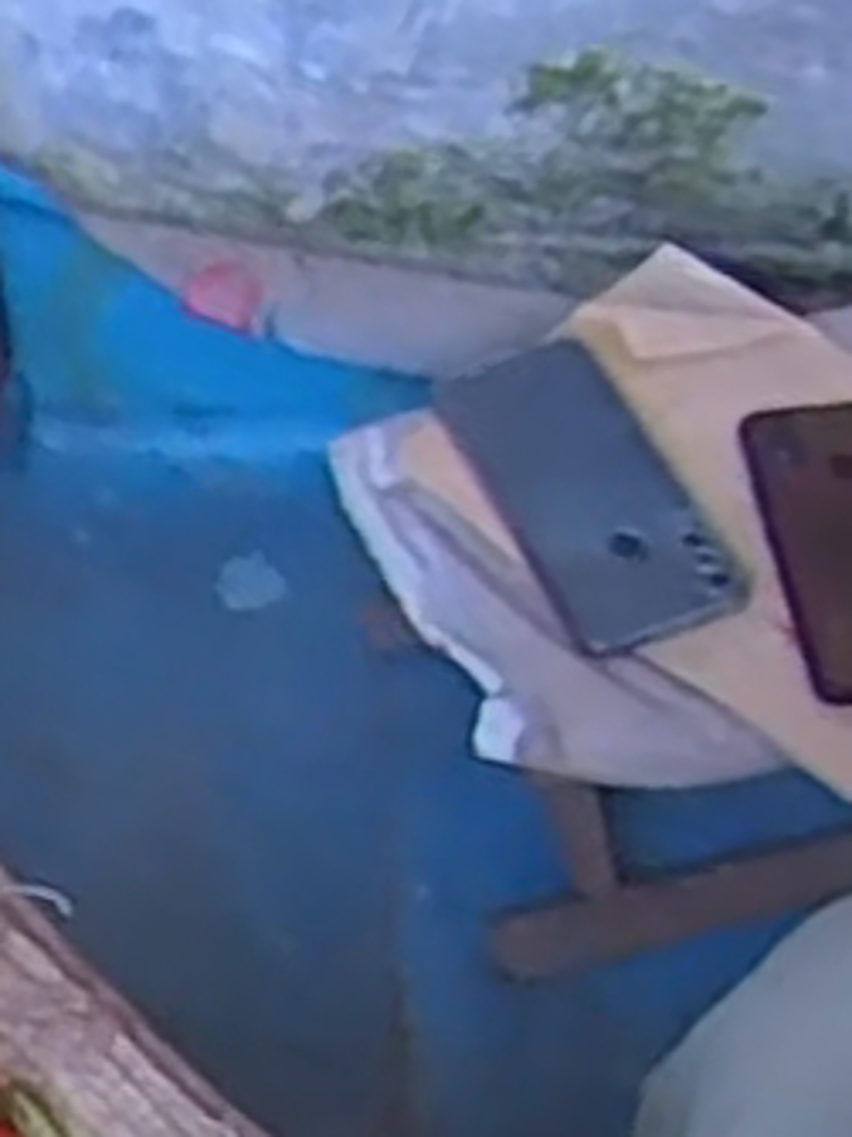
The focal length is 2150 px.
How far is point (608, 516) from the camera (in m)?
0.928
